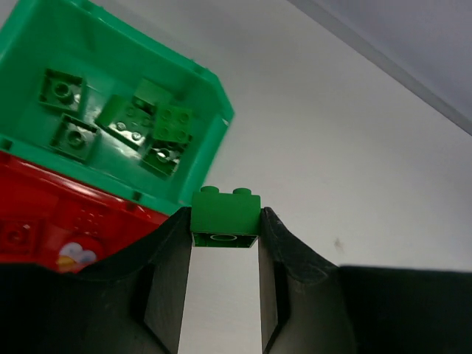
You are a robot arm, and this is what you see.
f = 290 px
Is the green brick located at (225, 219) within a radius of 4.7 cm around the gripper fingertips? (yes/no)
yes
